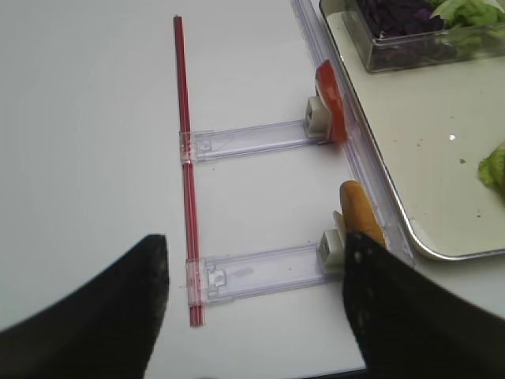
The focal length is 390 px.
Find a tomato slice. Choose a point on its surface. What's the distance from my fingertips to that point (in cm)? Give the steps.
Where the fingertips would meet: at (256, 260), depth ~ 12.1 cm
Tomato slice: at (327, 84), depth ~ 36.3 cm
Ahead = object depth - fingertip depth = 36.3 - 12.1 = 24.2 cm
Right of the fingertips ~ 6.8 cm
Down from the fingertips ~ -10.9 cm
Total distance = sqrt(ahead**2 + right**2 + down**2) = sqrt(24.2**2 + 6.8**2 + (-10.9)**2) = 27.4 cm
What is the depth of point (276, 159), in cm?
39.3
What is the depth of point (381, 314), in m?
0.09
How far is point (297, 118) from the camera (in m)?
0.42
